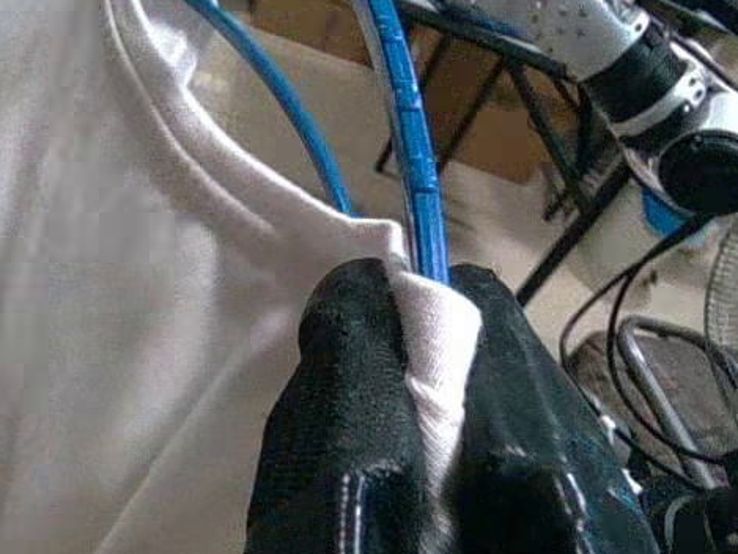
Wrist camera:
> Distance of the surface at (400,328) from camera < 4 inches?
Yes.
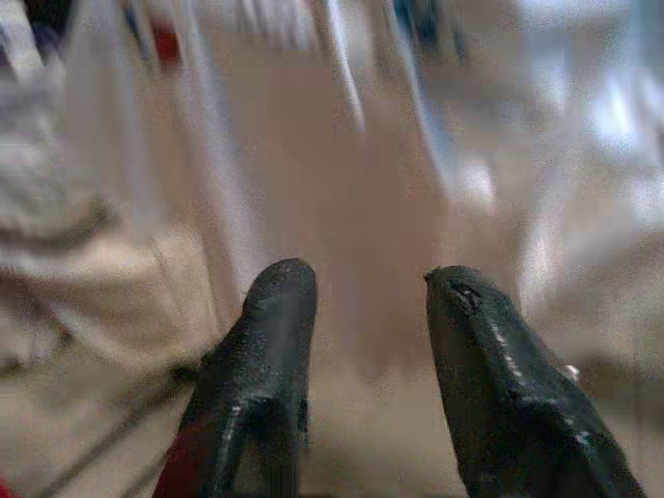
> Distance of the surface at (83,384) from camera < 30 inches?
No.
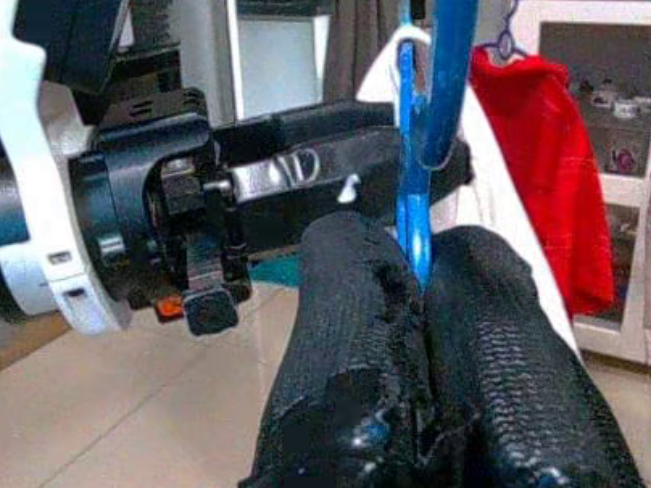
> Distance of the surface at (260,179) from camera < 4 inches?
No.
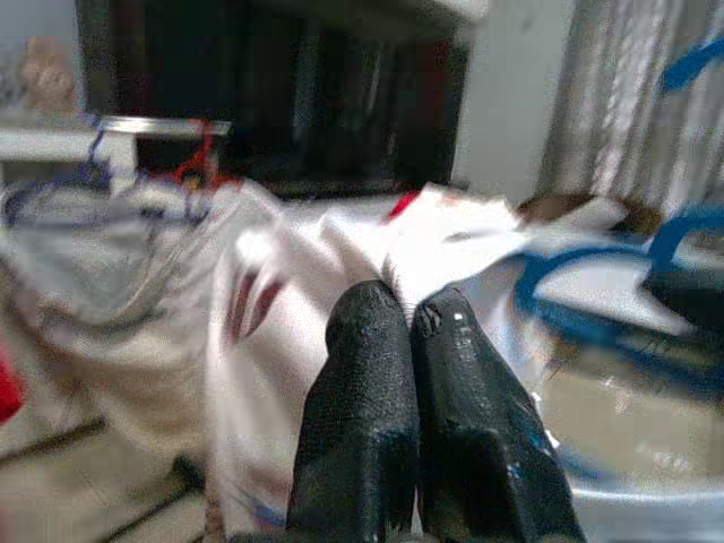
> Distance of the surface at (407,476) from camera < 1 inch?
No.
